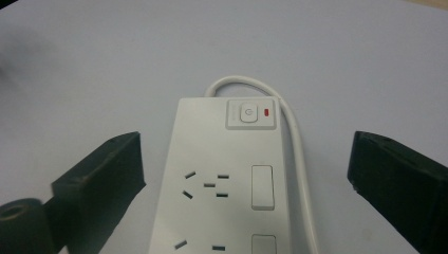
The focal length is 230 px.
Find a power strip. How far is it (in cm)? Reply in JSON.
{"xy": [223, 214], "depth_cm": 14.5}
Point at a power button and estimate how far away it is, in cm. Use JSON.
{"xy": [249, 108], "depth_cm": 18.3}
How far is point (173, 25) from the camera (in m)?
0.299
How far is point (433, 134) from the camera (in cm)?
18.3
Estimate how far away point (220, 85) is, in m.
0.226
